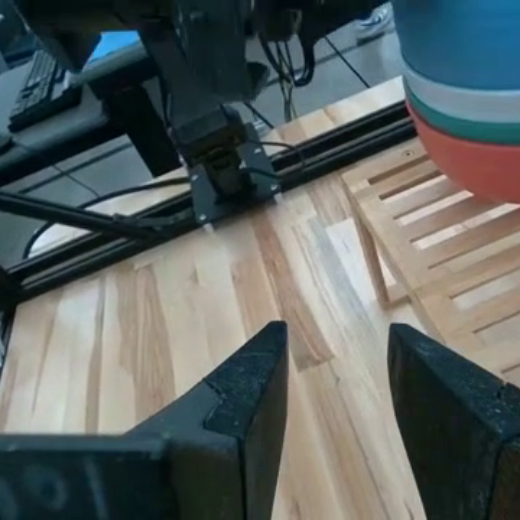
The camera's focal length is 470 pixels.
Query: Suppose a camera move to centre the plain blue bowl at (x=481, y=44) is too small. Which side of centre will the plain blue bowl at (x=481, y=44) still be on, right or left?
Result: Right
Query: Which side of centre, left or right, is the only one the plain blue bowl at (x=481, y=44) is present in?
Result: Right
